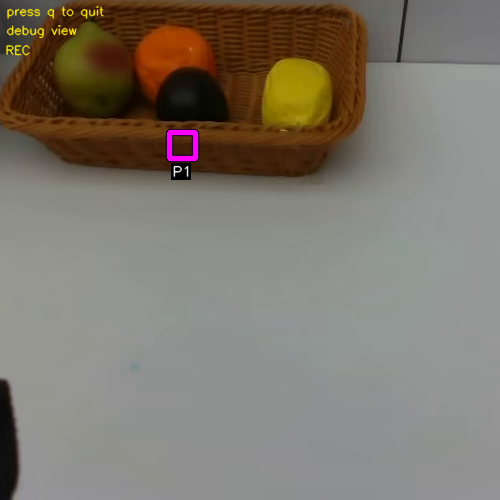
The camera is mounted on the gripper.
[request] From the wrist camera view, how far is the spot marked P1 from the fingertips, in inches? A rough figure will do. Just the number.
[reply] 16
